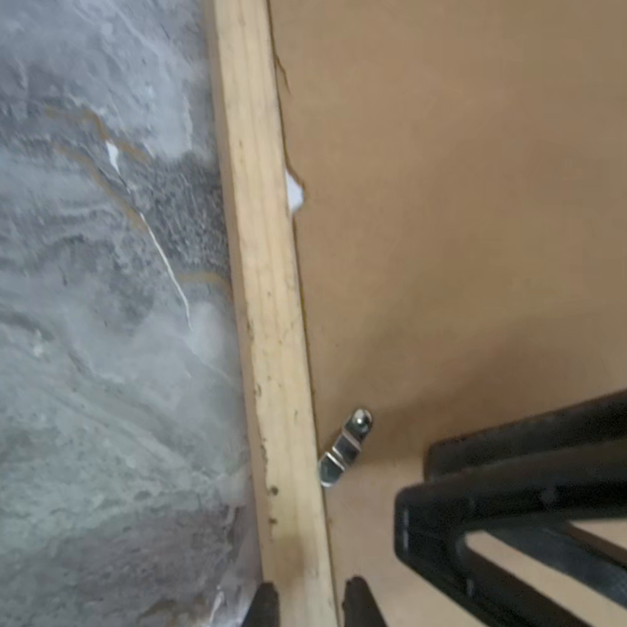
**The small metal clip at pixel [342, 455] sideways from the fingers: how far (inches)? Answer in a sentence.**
The side-to-side move that centers the gripper on the small metal clip at pixel [342, 455] is 0.4 inches right.

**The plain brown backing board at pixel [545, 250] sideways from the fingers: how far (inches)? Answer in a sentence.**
The side-to-side move that centers the gripper on the plain brown backing board is 3.4 inches right.

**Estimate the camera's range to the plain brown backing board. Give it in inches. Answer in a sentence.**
Relative to the camera, the plain brown backing board sits at a depth of 5.9 inches.

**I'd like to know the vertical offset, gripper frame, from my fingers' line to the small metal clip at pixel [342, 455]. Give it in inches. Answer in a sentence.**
Measured in the wrist cam image, the small metal clip at pixel [342, 455]'s vertical distance from the end effector's aim line is 0.4 inches up.

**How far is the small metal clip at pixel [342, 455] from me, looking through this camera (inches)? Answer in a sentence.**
The camera sees the small metal clip at pixel [342, 455] at a depth of 4.9 inches.

